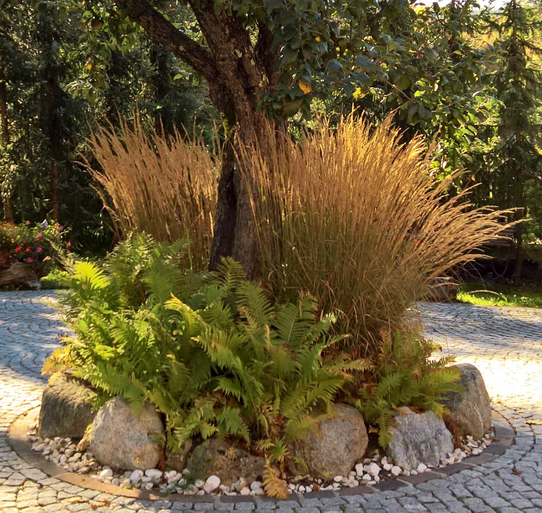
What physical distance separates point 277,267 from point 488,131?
8431mm

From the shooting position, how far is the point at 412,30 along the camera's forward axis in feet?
18.8

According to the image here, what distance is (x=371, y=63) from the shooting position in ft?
8.99

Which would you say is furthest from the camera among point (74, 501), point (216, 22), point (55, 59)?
point (55, 59)

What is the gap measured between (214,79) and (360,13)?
2.95ft

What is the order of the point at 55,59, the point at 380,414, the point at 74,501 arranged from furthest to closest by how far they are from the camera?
the point at 55,59
the point at 380,414
the point at 74,501

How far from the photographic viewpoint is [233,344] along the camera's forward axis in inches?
102

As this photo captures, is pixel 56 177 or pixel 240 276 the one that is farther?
pixel 56 177

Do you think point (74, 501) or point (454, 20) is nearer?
point (74, 501)

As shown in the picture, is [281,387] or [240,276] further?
[240,276]

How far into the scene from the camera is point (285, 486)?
2387mm

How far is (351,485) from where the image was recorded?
2.47 m

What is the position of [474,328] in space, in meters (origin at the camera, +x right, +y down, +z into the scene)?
(2.14, 0.75, 6.15)

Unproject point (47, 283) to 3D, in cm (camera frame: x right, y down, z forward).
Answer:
(-313, 38, 818)

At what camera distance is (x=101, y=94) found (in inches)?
387

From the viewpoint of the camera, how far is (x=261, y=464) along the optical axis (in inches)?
96.7

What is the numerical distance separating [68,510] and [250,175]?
182cm

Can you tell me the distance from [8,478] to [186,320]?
0.98 m

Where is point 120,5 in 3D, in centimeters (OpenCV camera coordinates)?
(-89, -150, 348)

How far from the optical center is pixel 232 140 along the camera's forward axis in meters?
3.51

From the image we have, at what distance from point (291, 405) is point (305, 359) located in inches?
8.1

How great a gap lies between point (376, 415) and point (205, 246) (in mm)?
1576

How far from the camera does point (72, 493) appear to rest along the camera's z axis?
2.32m
